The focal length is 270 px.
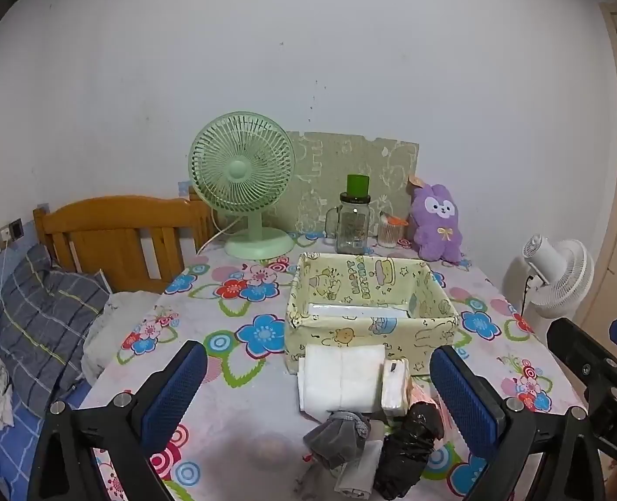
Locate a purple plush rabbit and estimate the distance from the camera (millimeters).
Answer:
(438, 222), 615 millimeters

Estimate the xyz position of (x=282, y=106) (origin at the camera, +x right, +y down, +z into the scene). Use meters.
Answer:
(-0.072, -0.381, 0.635)

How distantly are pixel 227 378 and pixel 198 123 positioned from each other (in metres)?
0.66

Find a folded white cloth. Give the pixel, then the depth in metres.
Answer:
(340, 378), 0.238 metres

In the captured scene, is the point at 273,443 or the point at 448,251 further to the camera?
the point at 448,251

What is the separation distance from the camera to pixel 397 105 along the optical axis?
61.8 centimetres

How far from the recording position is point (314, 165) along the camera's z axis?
699 mm

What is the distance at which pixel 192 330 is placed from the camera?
1.226ft

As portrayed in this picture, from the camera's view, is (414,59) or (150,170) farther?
(150,170)

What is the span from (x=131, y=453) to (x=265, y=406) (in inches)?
10.14

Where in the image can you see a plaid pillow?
(43, 319)

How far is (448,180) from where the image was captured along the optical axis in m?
0.69

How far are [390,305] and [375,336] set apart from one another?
0.529ft

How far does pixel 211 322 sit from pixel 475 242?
801 millimetres

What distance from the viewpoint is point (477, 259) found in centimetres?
78.3

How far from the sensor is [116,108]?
613mm

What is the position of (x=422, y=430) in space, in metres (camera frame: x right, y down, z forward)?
(0.105, 0.165, 0.190)

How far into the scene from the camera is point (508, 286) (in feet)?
2.68

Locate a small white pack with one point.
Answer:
[395, 382]

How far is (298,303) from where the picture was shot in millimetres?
313

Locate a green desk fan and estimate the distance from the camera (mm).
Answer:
[244, 184], 495 mm

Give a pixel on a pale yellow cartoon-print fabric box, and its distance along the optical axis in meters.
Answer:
(368, 330), 0.264 meters

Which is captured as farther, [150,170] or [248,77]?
[150,170]
